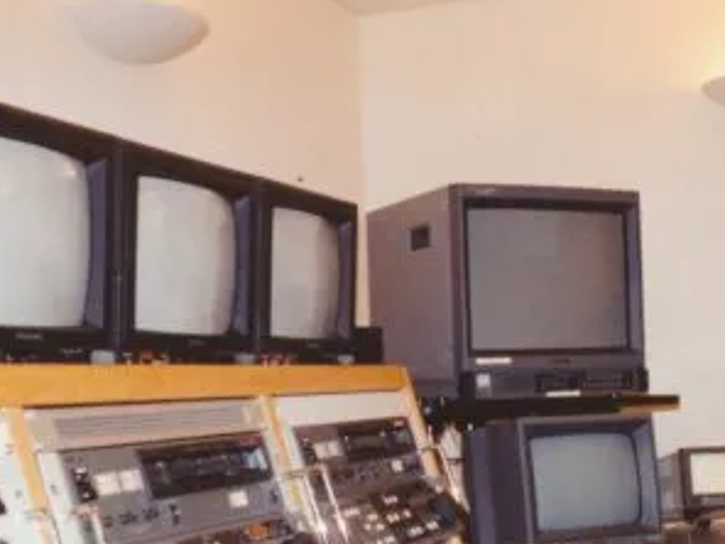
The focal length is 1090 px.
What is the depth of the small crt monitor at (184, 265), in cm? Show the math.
Endpoints: (182, 155), (181, 362)
Physical size ≈ 33.2 cm
Apparent size = √((182 − 181)² + (362 − 155)²) = 207 px
Depth = focal length × physical size ÷ apparent size = 1090 × 33.2 ÷ 207 = 174.8 cm
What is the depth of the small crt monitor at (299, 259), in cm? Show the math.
Endpoints: (306, 188), (302, 361)
Physical size ≈ 31.9 cm
Apparent size = √((306 − 302)² + (361 − 188)²) = 173 px
Depth = focal length × physical size ÷ apparent size = 1090 × 31.9 ÷ 173 = 201.0 cm
